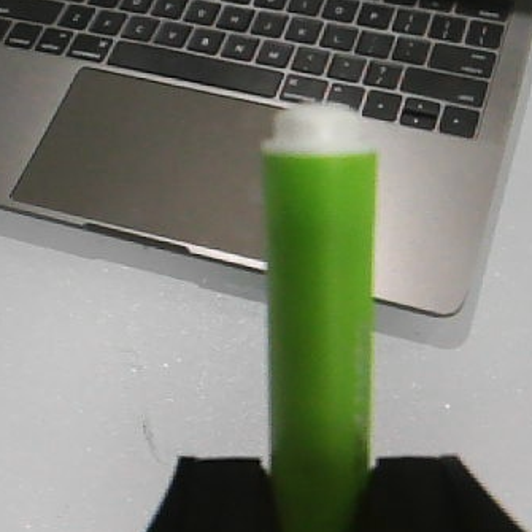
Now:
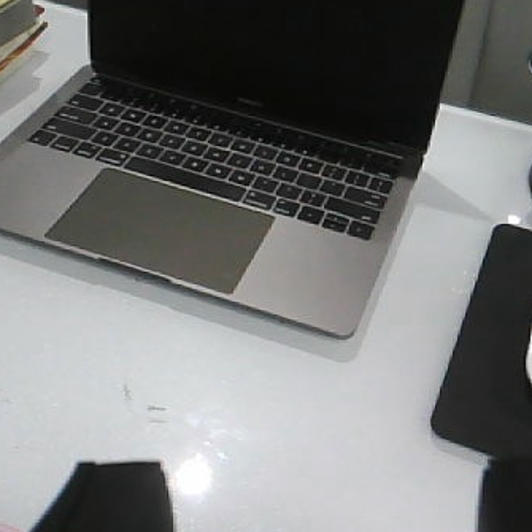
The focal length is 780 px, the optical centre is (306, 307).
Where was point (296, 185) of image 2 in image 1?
[355, 54]
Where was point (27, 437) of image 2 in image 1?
[22, 523]
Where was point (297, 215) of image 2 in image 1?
[362, 108]
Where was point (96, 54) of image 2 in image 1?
out of view
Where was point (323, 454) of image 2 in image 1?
hidden
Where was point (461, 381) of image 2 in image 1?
out of view
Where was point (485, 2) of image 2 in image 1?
out of view
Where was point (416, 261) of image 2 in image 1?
out of view
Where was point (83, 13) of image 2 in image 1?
out of view
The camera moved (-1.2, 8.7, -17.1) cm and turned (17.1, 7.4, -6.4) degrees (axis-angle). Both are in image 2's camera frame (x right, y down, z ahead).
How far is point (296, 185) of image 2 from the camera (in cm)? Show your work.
Match in image 1: (355, 54)
Lens distortion: small
Corrected for the turn = (355, 54) rotated by (-17.1, -7.4, 6.4) degrees = (268, 296)
Shift in y = 296 - 185 = 111 px
Pixels from centre = 296 - 307 = -11 px
Depth = (focal length × move down - pixels from centre × move ahead) / shift = (780 × 8.7 - (-11) × (-17.1)) / 111 = (6786 - 188.1) / 111 = 6597.9 / 111 = 59.4 cm
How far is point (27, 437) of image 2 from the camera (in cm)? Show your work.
Match in image 1: (22, 523)
Lens distortion: small
Corrected for the turn = (22, 523) rotated by (-17.1, -7.4, 6.4) degrees = (-193, 782)
Shift in y = 782 - 437 = 345 px
Pixels from centre = 782 - 307 = 475 px
Depth = (focal length × move down - pixels from centre × move ahead) / shift = (780 × 8.7 - 475 × (-17.1)) / 345 = (6786 - (-8122.5)) / 345 = 14908.5 / 345 = 43.2 cm
